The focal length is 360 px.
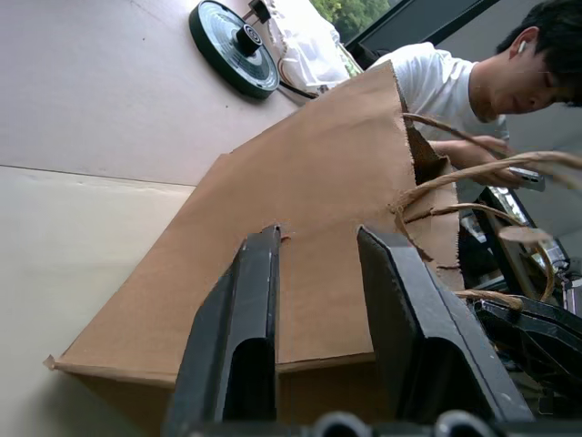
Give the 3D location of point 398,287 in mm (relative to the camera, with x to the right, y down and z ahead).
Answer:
(20, 13, 68)

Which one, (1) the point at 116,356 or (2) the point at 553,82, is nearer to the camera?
(1) the point at 116,356

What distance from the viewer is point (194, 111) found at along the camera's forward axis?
0.290 m

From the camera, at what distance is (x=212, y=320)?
0.065 metres

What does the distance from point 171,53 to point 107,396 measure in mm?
268

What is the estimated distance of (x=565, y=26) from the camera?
704mm

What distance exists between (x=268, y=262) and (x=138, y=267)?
133 mm

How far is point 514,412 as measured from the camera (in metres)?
0.052

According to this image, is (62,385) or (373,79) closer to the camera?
(62,385)

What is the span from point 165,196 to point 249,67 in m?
0.211

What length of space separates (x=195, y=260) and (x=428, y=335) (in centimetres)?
11.9

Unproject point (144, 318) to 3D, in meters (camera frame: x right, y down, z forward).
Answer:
(-0.058, 0.038, 0.141)

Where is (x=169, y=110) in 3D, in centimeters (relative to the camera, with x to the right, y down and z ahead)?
(-9.1, -8.2, 26.6)

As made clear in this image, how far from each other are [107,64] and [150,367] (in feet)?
0.684

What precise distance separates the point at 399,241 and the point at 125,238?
155mm

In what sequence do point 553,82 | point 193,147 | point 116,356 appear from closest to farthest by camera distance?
1. point 116,356
2. point 193,147
3. point 553,82

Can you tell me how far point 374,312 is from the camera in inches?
3.21

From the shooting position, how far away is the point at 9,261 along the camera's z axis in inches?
5.71

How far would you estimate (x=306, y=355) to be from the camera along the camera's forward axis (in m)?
0.091

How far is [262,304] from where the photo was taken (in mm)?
66

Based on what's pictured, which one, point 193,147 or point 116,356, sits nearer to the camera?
point 116,356

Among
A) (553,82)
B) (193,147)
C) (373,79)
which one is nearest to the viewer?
(373,79)

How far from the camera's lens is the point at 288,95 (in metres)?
0.462
